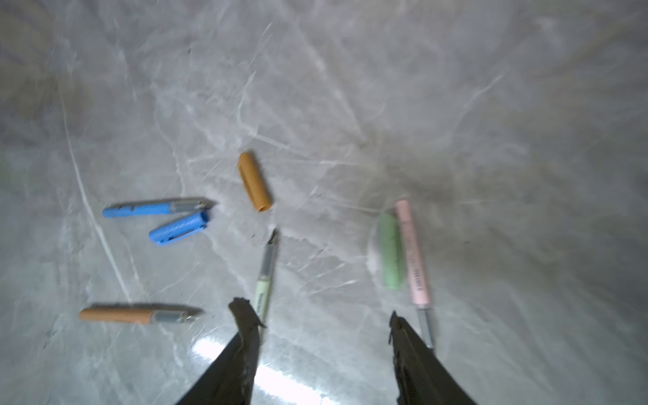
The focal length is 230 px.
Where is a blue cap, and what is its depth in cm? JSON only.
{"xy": [192, 224], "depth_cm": 22.0}
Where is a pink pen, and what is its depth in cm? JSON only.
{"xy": [417, 276], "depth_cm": 19.3}
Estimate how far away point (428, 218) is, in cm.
20.1
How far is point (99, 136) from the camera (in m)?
0.266
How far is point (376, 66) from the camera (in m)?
0.234
